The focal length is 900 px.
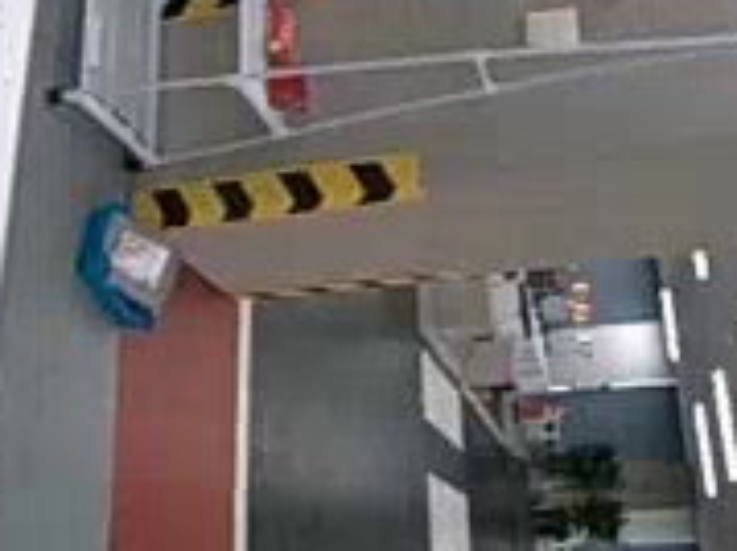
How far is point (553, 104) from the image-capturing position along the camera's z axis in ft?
7.231

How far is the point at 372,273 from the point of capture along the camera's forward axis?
2880mm

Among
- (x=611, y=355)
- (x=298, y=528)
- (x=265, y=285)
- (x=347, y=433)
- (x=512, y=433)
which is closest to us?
(x=265, y=285)

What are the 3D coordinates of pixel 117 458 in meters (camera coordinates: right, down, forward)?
(-0.641, 0.466, 2.240)

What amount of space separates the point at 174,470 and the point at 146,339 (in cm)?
40.6

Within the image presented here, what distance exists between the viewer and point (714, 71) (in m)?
2.124

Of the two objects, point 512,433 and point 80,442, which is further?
point 512,433

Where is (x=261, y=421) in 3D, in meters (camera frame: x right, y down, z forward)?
(-0.402, 0.541, 3.307)

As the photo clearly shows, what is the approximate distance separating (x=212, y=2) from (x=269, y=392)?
1535mm

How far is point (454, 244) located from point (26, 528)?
55.78 inches

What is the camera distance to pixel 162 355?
8.370 ft

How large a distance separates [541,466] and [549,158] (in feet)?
43.659

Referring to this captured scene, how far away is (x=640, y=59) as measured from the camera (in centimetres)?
205.7

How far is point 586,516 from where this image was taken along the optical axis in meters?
14.530

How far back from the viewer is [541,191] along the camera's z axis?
2.315m

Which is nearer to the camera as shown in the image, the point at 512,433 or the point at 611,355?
the point at 512,433

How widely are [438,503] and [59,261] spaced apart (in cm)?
534.0

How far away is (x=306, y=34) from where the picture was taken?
8.053 ft

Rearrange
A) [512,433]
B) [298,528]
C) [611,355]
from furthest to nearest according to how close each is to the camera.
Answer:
[611,355], [512,433], [298,528]

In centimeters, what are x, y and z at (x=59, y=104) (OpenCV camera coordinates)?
(-75.1, -41.5, 210.7)

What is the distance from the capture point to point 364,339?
5056mm

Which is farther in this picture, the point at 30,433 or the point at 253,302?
the point at 253,302

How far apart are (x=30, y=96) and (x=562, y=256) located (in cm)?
161.6
